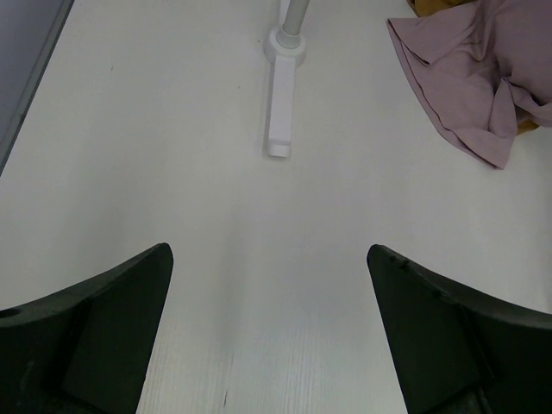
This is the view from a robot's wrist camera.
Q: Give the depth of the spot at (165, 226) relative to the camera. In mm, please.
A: 385 mm
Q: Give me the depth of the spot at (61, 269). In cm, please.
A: 35 cm
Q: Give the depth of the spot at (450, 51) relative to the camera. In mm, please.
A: 543 mm
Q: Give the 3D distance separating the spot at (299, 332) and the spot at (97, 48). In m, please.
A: 0.45 m
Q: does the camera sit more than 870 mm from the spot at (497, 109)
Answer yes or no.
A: no
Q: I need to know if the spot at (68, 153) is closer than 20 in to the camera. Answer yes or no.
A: yes
